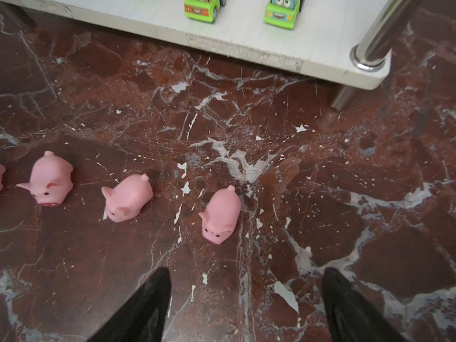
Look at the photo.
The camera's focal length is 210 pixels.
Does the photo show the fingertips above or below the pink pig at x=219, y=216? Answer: Below.
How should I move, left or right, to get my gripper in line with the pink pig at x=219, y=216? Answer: Left.
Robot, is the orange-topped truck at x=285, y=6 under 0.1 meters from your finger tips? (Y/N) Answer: N.
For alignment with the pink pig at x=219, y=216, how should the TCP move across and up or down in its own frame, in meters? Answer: 0.019 meters left and 0.039 meters down.
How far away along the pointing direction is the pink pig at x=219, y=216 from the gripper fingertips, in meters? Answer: About 0.082 meters.
